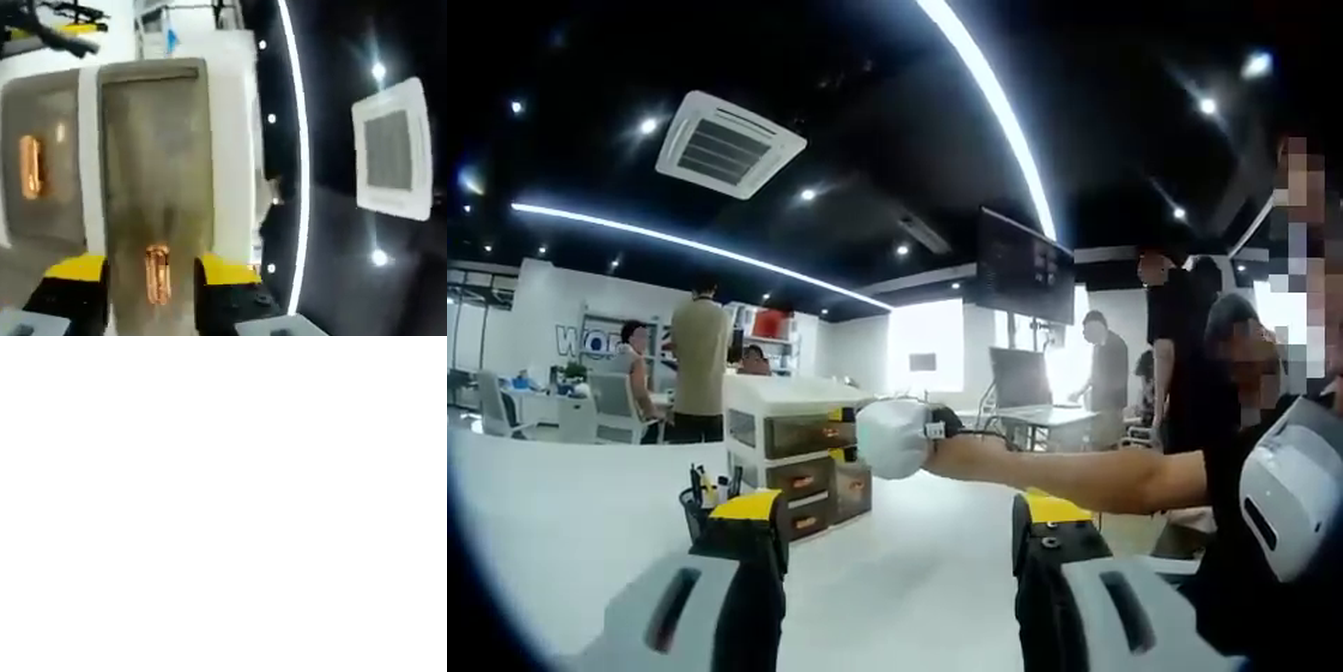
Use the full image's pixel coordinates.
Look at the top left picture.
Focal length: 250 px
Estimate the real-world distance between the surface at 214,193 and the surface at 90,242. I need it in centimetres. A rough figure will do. 7
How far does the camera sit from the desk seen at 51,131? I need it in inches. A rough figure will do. 4
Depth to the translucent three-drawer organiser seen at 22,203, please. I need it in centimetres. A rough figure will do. 11
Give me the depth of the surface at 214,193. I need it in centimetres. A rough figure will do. 12
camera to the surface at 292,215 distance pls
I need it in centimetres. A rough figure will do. 429
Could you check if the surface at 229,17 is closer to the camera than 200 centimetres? Nope
